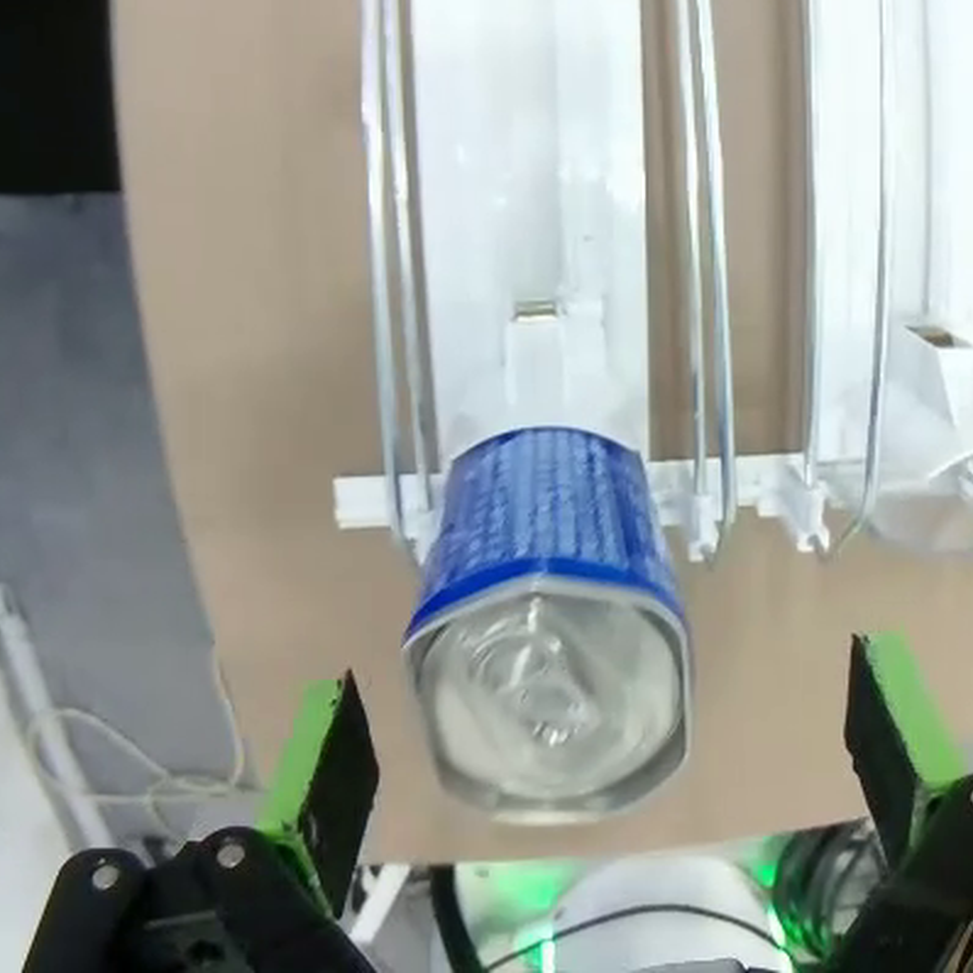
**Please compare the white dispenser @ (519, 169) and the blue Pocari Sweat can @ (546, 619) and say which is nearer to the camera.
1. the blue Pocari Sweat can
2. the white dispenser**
1

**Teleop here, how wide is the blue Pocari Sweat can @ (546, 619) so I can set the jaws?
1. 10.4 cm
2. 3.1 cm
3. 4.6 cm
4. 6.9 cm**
3

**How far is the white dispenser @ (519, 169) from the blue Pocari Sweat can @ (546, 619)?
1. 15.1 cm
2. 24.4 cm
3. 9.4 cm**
1

